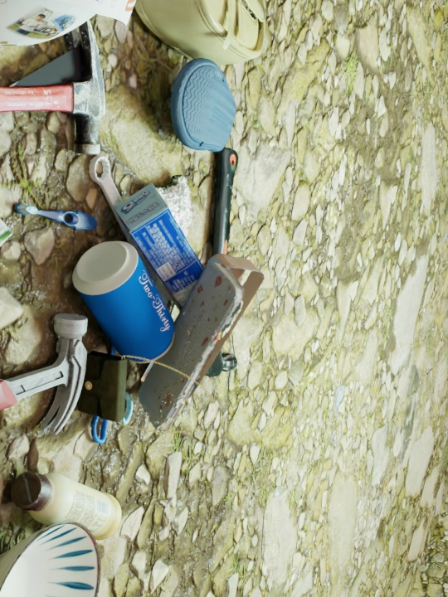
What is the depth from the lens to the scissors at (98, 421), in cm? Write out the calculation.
Edges: (118, 352), (92, 440)
Real size across the view ≈ 11.3 cm
Size in the image = √((118 - 92)² + (440 - 352)²) = 92 px
Focal length ≈ 760 px
Distance from the camera = focal length × real size / size in the image = 760 × 11.3 / 92 = 93.3 cm
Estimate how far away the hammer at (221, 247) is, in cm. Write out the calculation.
Edges: (224, 147), (221, 373)
Real size across the view ≈ 32.7 cm
Size in the image = √((224 - 221)² + (373 - 147)²) = 226 px
Distance from the camera = focal length × real size / size in the image = 760 × 32.7 / 226 = 110.0 cm
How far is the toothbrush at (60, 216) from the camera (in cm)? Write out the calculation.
Edges: (16, 211), (97, 223)
Real size across the view ≈ 8.8 cm
Size in the image = √((97 - 16)² + (223 - 211)²) = 82 px
Distance from the camera = focal length × real size / size in the image = 760 × 8.8 / 82 = 81.6 cm
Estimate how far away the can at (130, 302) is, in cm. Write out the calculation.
Edges: (93, 245), (156, 359)
Real size across the view ≈ 15.0 cm
Size in the image = √((156 - 93)² + (359 - 245)²) = 130 px
Distance from the camera = focal length × real size / size in the image = 760 × 15.0 / 130 = 87.7 cm
